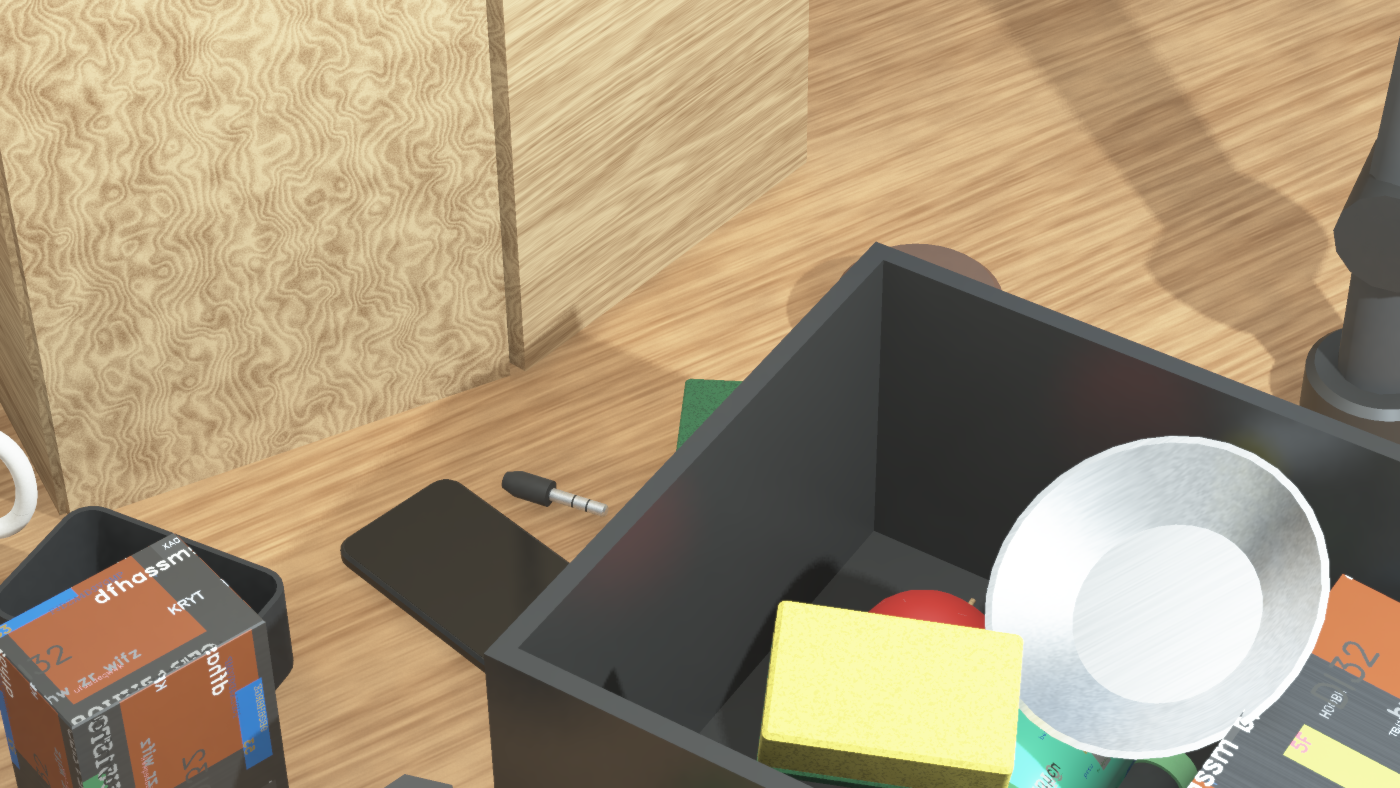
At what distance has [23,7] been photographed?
1.378m

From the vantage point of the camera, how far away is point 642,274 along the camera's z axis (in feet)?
5.538

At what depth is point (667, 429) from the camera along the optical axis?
161.3 cm

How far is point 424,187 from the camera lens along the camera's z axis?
5.060ft

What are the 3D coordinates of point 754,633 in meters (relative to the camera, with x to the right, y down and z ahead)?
(0.025, 0.108, 1.471)

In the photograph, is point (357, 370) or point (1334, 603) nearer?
point (1334, 603)

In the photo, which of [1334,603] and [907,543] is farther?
[907,543]

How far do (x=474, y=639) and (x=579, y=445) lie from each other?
0.147 m

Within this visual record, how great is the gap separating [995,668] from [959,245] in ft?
1.576

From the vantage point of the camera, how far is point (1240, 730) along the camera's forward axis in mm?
1257

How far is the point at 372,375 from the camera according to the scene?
1.600m

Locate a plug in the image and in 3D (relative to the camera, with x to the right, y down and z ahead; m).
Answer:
[547,493], at (-0.073, 0.048, 1.565)

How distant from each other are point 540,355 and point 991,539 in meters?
0.270

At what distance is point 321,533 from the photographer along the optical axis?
1.560m

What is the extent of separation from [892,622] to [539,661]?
0.141 m

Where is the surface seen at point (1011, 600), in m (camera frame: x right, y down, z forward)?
(0.127, 0.084, 1.331)

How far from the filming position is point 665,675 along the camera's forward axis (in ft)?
4.596

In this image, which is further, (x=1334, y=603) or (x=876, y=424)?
(x=876, y=424)
